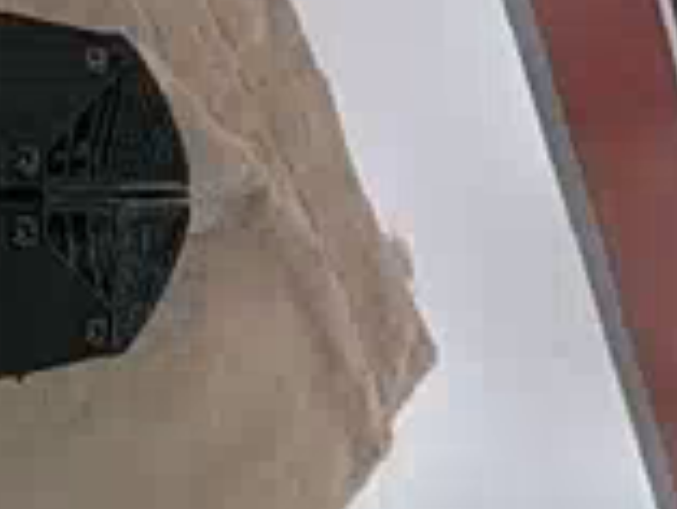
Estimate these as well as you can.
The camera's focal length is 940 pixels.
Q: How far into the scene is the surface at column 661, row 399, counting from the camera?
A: 267.3 centimetres
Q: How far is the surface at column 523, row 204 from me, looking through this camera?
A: 55.3 centimetres
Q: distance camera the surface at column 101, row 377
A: 32.2 centimetres
